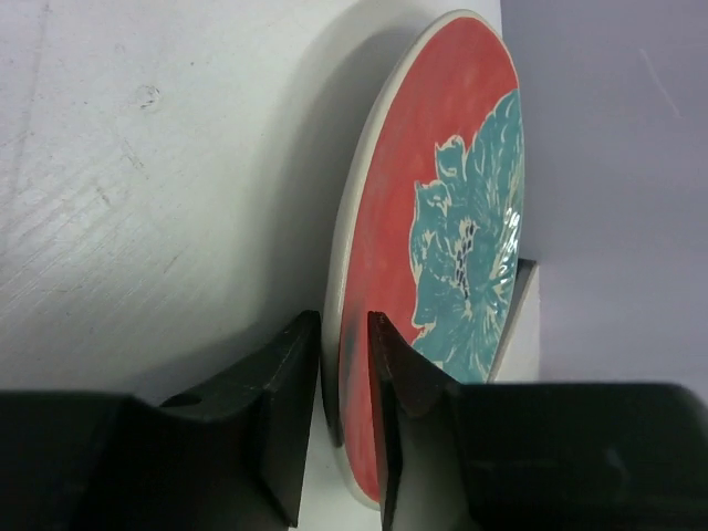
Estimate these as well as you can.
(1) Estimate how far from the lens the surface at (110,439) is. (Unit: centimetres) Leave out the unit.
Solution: 3.6
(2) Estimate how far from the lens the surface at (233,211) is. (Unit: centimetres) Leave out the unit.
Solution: 10.2
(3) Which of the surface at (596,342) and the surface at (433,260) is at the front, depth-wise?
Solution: surface at (433,260)
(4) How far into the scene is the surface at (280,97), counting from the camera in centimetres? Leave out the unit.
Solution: 11.0
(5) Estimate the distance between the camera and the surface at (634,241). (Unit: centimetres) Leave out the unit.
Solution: 39.1
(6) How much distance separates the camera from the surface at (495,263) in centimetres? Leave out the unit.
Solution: 25.3
